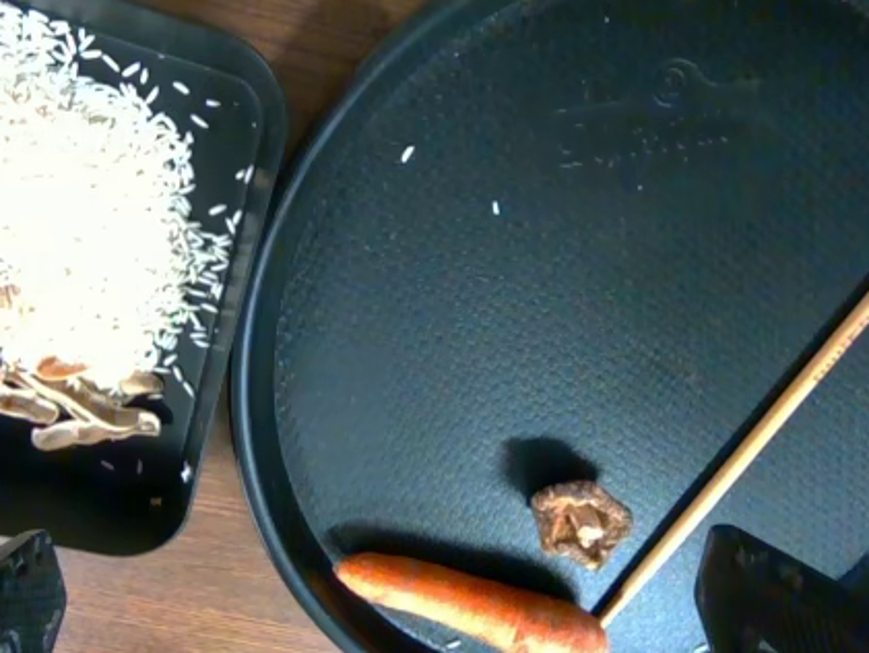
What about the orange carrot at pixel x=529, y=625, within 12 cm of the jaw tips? no
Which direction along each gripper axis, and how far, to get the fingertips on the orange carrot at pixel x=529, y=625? 6.4 cm to the right, 17.4 cm down and 13.6 cm forward
